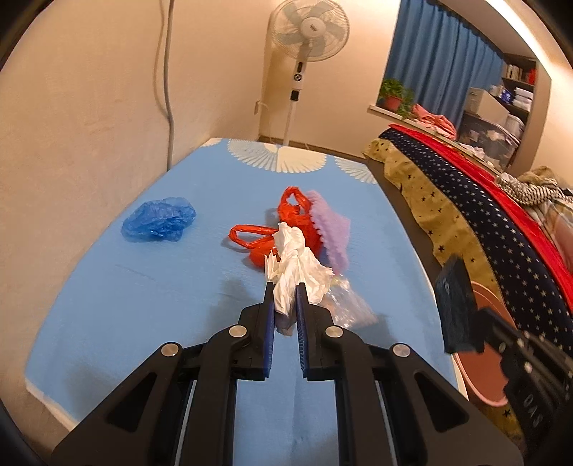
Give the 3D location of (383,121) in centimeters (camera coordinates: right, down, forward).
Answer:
(71.7, -83.8, 137.4)

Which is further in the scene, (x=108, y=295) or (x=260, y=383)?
(x=108, y=295)

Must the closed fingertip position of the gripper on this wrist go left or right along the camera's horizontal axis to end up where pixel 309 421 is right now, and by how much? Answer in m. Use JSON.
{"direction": "right", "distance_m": 0.019}

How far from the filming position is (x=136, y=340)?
0.151 metres

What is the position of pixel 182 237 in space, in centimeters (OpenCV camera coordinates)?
(-13.7, 0.4, 26.8)

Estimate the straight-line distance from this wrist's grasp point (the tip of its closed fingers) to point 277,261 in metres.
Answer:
0.021

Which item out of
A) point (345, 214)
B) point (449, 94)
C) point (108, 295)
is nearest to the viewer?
point (108, 295)

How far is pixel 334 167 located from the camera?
0.536 m

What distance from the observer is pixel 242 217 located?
323 millimetres

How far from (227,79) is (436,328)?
77.5 centimetres

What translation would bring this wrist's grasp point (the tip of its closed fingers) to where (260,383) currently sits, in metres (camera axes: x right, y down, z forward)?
(-0.022, 0.089, 0.022)

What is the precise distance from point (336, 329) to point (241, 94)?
0.941 meters

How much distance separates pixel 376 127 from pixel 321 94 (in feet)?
1.576

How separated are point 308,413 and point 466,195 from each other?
60.5 centimetres

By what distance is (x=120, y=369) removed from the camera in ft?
0.407

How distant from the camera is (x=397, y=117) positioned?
4.338 ft

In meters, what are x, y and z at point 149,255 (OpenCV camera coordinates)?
(-0.167, 0.025, 0.232)

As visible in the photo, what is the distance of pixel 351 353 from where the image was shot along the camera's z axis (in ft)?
0.215

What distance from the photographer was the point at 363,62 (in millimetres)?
1098

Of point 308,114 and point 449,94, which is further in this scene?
point 449,94

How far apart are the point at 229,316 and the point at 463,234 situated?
1.832ft

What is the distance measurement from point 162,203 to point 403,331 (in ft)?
1.132

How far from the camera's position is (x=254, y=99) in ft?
3.323

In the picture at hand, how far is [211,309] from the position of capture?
0.200m

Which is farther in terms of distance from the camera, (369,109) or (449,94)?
(449,94)

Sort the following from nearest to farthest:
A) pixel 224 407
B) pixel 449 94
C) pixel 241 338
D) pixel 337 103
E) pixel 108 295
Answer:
pixel 224 407, pixel 241 338, pixel 108 295, pixel 337 103, pixel 449 94

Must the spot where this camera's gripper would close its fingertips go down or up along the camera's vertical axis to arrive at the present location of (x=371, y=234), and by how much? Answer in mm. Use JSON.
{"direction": "up", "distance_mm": 34}
